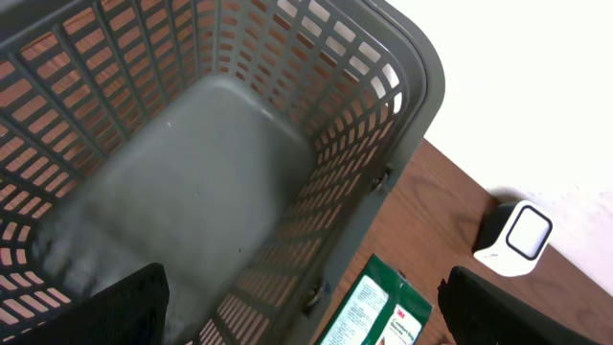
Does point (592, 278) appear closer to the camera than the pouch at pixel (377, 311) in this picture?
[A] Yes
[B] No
[B]
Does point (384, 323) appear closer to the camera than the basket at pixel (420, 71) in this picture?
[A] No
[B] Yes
[A]
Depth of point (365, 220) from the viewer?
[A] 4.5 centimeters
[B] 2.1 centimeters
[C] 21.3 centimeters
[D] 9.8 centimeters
[C]
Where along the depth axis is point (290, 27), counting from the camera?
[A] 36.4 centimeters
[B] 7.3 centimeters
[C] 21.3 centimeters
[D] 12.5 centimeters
[A]
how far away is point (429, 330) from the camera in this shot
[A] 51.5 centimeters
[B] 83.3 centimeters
[A]
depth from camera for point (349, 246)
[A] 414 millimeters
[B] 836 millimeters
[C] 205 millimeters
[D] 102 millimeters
[C]
